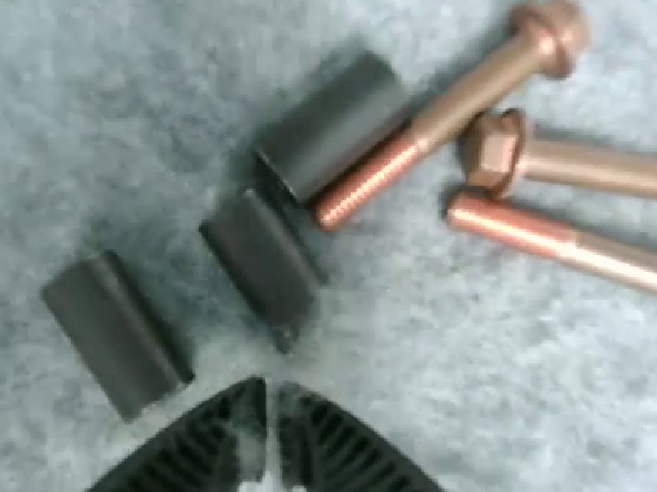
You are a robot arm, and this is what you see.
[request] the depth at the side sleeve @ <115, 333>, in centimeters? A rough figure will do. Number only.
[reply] 13
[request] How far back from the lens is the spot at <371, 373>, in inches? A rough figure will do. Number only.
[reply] 6
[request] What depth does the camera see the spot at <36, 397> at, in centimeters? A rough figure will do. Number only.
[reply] 14
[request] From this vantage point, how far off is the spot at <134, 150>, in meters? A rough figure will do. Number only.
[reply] 0.15
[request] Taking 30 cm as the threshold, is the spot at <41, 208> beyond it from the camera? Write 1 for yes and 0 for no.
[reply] 0
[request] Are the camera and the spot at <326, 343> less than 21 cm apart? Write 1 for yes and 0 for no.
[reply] 1
